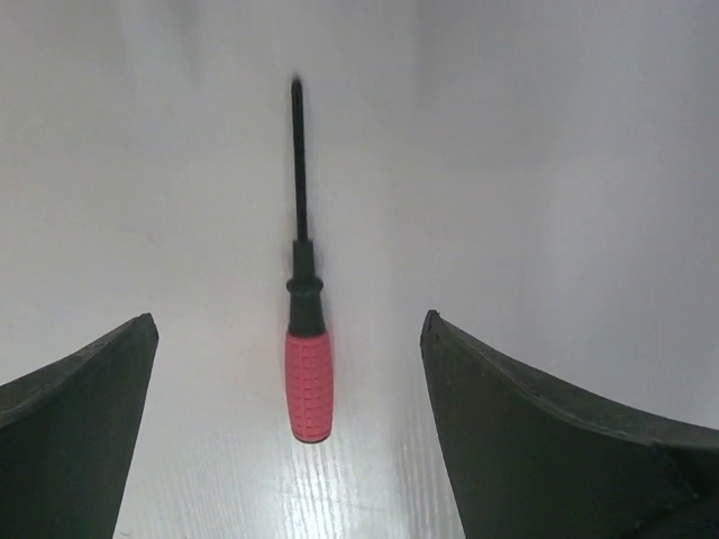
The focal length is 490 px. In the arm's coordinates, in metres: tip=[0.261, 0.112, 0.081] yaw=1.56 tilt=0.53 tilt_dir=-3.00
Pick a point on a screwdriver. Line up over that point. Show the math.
Screwdriver: at (310, 378)
Going straight down, the gripper lands at: (302, 252)
Offset right in the image ≈ 0.006 m
Offset up in the image ≈ -0.057 m
Image right, in the arm's axes = (cos(yaw), sin(yaw)) = (cos(1.56), sin(1.56)) = (0.011, 1.000)
Image up, in the arm's axes = (-sin(yaw), cos(yaw)) = (-1.000, 0.011)
Move = offset right · image right + offset up · image up = 0.006 · (0.011, 1.000) + (-0.057) · (-1.000, 0.011) = (0.057, 0.005) m
Target = tip + move = (0.261, 0.112) + (0.057, 0.005) = (0.318, 0.117) m
Length of the move = √(0.057² + 0.005²) = 0.057 m
Lined up to begin with (within 0.02 m)? 0.057 ≥ 0.02, so no
